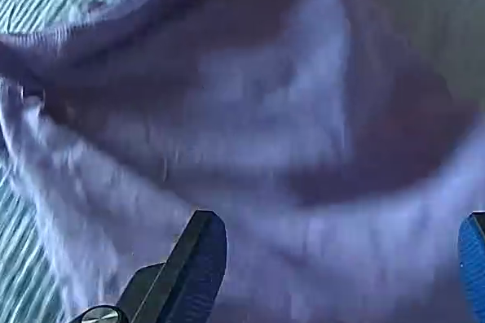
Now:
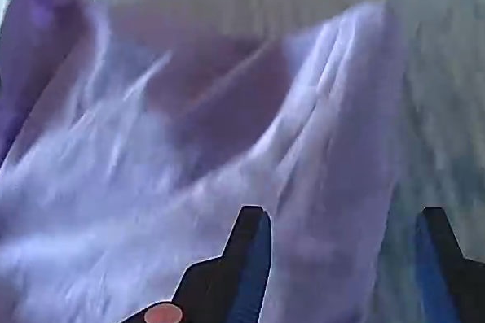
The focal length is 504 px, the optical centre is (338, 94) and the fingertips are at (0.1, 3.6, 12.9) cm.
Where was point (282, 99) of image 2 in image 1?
[432, 171]
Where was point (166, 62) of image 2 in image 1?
[349, 40]
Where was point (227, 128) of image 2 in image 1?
[369, 165]
